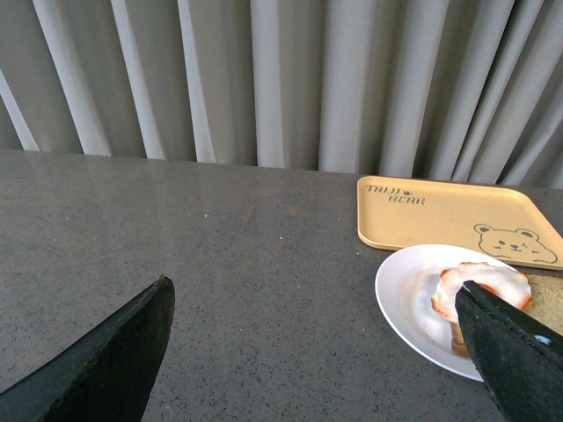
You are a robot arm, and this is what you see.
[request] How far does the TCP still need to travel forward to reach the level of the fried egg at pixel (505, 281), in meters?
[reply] Approximately 0.208 meters
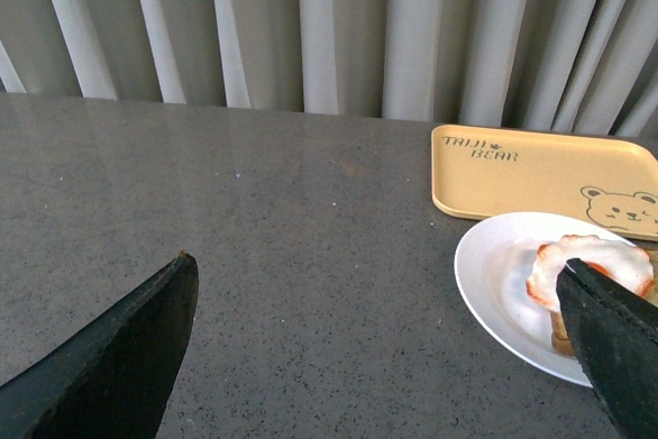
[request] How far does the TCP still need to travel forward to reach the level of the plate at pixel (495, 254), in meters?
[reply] Approximately 0.261 meters
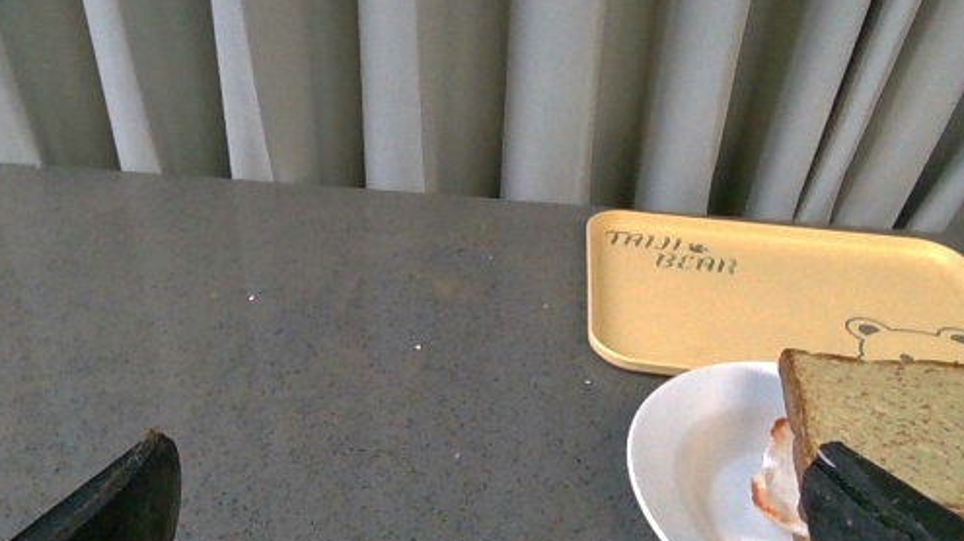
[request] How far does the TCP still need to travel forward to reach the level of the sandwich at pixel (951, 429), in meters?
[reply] Approximately 0.206 meters
